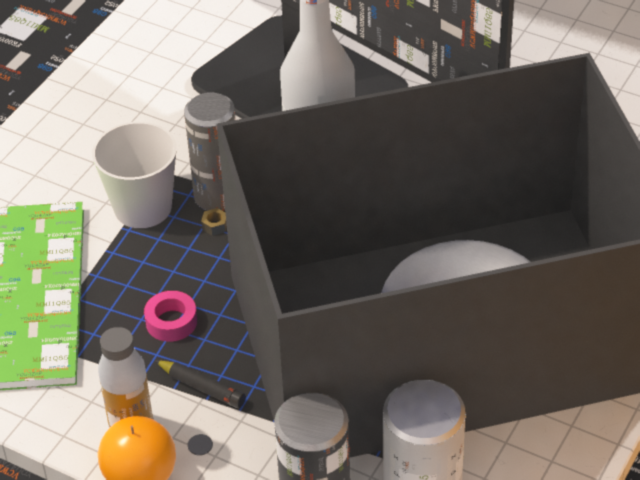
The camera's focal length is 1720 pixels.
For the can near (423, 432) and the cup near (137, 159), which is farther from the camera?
The cup
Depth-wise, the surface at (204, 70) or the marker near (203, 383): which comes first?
The marker near (203, 383)
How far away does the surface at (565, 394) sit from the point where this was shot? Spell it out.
Five feet
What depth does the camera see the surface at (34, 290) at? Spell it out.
Six feet
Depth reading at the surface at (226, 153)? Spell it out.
Five feet
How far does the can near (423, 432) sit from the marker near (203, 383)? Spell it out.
One foot
